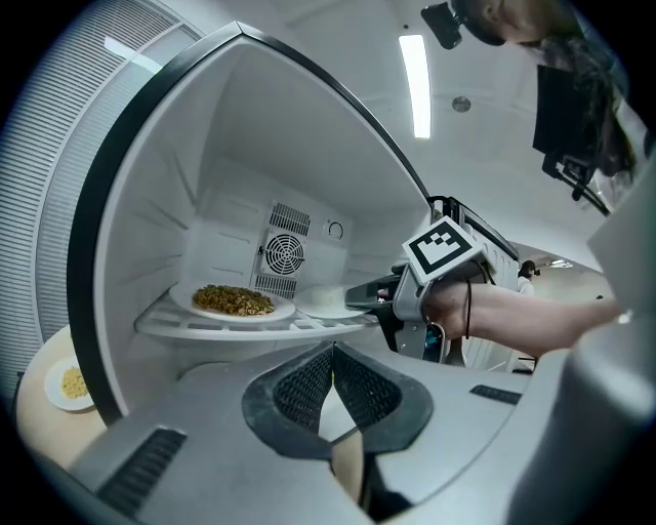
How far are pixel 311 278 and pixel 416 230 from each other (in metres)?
0.252

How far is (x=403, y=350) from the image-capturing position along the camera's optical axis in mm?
143

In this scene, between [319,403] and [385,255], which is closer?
[319,403]

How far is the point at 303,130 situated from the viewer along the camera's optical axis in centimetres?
15.2

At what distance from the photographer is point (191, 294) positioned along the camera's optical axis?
13.9 cm

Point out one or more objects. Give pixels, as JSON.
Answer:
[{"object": "plate", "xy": [326, 300]}, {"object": "wire shelf", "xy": [206, 325]}]

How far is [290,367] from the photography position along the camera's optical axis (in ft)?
0.231

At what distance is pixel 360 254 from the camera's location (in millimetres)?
381

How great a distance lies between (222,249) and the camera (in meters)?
0.234

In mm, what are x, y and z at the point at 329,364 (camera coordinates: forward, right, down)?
(95, 0, 70)

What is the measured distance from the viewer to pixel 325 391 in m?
0.089

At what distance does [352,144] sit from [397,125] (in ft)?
7.147

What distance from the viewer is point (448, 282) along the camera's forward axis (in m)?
0.135

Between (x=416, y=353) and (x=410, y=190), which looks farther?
(x=410, y=190)

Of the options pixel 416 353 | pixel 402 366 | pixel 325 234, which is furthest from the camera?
pixel 325 234

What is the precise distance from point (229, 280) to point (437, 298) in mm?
307

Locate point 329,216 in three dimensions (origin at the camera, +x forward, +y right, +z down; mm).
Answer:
(370, 0, -114)

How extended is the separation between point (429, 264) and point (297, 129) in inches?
8.36
